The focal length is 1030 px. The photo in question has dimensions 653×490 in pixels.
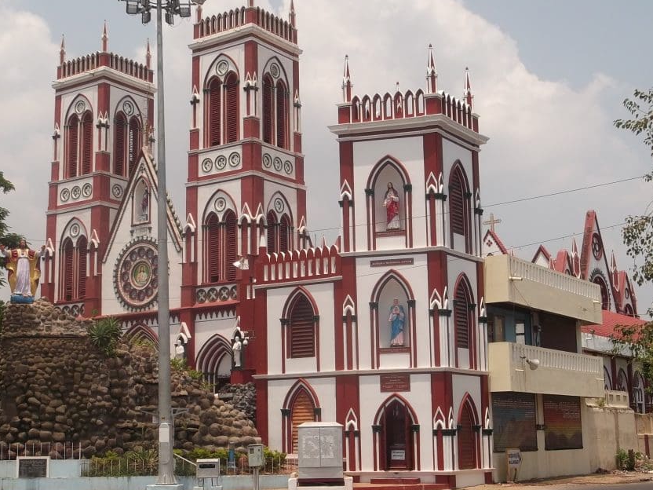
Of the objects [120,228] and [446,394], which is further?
[120,228]

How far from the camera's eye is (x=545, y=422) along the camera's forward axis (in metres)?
39.5

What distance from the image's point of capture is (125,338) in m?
33.3

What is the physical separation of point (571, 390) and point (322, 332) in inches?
428

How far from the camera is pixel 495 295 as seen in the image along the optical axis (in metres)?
36.2

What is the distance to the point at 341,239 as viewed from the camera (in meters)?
35.5

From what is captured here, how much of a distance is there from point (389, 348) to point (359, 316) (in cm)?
151

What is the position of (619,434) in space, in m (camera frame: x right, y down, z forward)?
(13.02, 8.42, 45.77)

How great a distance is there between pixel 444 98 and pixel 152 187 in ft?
64.1

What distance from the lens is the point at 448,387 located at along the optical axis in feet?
109

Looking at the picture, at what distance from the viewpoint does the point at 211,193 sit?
4893cm

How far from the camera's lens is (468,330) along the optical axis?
35134 millimetres

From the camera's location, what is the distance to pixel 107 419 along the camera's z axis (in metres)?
30.7

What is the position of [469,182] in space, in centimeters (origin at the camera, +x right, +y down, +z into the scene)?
(510, -222, 3676)

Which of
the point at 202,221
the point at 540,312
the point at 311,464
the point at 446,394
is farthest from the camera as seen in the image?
the point at 202,221

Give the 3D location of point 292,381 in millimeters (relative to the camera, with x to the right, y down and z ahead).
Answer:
(-1202, 4796, 36285)

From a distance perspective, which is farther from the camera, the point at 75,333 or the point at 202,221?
the point at 202,221

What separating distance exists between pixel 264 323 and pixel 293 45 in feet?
63.3

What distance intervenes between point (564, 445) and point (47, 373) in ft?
68.6

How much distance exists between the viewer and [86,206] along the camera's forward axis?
53750mm

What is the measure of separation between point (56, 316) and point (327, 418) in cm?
963

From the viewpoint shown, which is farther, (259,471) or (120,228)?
(120,228)

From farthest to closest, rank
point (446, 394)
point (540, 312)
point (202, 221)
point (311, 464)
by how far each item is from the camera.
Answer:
point (202, 221) → point (540, 312) → point (446, 394) → point (311, 464)
